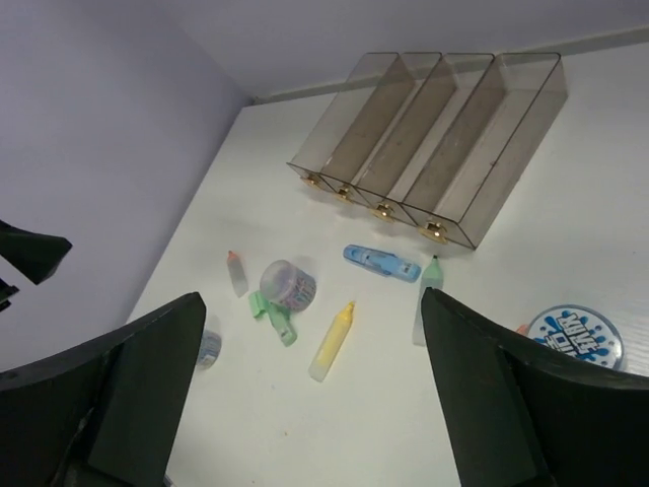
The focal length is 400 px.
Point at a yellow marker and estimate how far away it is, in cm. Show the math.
Location: (341, 325)
Edge pixels: (314, 379), (352, 301)
Span in the image = √((352 − 314)² + (379 − 301)²) = 87 px
True span ≈ 10.6 cm
Depth = focal length × true span ÷ span in the image = 400 × 10.6 ÷ 87 = 48.7 cm
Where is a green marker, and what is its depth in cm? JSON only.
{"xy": [431, 276], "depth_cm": 45.4}
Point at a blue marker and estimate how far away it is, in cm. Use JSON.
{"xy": [381, 263], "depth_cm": 50.2}
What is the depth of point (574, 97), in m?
0.46
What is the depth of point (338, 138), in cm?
64.9
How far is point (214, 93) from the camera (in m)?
0.93
